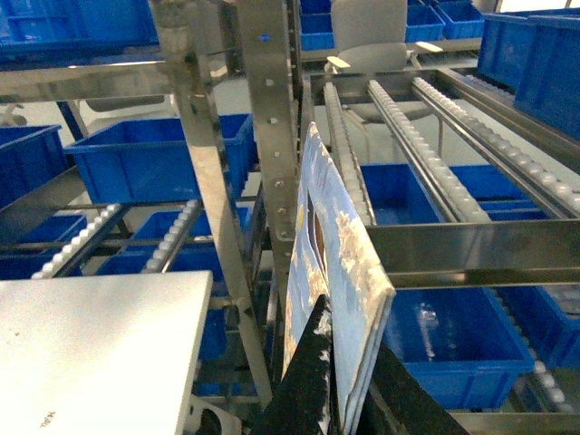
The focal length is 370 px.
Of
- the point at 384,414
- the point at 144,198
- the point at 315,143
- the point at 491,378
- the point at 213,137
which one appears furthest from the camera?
the point at 144,198

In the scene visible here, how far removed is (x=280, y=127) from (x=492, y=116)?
0.67 meters

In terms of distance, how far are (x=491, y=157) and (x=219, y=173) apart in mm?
490

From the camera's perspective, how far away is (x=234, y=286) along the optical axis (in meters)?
0.63

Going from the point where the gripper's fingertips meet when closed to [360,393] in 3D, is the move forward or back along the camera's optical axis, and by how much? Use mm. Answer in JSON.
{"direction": "back", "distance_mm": 35}

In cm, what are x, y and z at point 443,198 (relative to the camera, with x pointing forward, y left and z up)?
(54.0, -21.4, 4.2)

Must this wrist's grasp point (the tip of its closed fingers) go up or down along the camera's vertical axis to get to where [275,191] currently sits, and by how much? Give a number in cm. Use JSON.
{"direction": "up", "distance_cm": 7.2}

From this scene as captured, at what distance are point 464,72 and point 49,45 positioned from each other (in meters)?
1.09

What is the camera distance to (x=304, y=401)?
0.06 meters

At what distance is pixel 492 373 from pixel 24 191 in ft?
4.43

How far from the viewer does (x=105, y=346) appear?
52.2cm

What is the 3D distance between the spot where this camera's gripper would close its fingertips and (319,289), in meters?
0.01

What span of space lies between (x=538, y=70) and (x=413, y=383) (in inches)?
34.73

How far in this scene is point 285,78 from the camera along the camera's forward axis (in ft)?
1.41

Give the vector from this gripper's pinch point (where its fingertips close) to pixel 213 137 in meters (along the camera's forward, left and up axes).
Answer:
(0.380, 0.121, 0.141)

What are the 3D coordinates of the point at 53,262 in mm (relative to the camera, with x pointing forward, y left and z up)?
(831, 564, -81)

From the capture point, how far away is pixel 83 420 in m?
0.44

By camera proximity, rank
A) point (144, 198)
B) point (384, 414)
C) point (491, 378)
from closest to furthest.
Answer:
point (384, 414)
point (491, 378)
point (144, 198)

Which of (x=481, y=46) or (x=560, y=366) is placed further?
(x=481, y=46)

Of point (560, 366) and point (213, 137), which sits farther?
point (560, 366)

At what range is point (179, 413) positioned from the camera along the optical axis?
42.8 centimetres

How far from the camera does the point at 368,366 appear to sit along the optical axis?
0.06m

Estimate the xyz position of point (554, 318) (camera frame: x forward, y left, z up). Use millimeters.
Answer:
(763, -536, -193)

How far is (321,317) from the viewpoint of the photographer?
0.272ft

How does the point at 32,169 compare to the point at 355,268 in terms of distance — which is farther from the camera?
the point at 32,169

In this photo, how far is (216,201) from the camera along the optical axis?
533 millimetres

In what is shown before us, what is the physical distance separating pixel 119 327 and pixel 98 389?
98mm
